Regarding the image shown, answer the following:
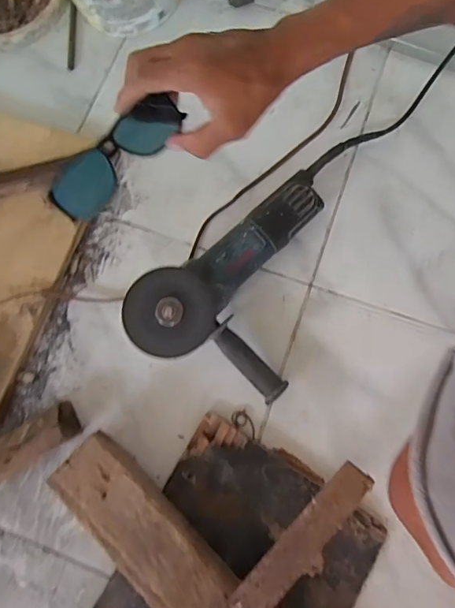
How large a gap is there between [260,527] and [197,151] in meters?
0.436

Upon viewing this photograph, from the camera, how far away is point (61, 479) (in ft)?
1.897

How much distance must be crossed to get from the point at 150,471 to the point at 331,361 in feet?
0.849

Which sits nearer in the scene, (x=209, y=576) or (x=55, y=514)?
(x=209, y=576)

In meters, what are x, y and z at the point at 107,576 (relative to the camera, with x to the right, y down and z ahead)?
(-0.133, 0.309, 0.619)

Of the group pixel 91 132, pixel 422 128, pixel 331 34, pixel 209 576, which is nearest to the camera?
pixel 331 34

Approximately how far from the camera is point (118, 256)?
2.224 ft

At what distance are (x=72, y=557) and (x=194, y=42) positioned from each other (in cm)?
58.4

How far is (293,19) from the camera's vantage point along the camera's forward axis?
0.356 m

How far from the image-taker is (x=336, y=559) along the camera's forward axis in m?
0.578

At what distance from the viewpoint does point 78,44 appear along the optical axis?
726mm

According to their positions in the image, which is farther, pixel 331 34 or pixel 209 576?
pixel 209 576

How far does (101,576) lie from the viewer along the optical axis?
619 millimetres

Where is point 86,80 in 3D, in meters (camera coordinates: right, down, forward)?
(-0.216, -0.351, 0.730)

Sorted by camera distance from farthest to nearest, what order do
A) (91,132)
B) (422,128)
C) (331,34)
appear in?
(91,132), (422,128), (331,34)

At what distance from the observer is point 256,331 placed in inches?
24.80

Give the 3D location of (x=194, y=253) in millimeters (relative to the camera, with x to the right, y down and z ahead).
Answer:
(-43, -73, 663)

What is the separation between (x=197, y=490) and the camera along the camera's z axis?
0.601 metres

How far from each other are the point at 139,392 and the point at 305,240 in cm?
29.5

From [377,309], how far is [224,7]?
0.532m

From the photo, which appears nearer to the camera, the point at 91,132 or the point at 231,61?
the point at 231,61

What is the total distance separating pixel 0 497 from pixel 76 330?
213 mm

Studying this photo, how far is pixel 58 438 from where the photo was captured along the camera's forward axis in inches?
24.56
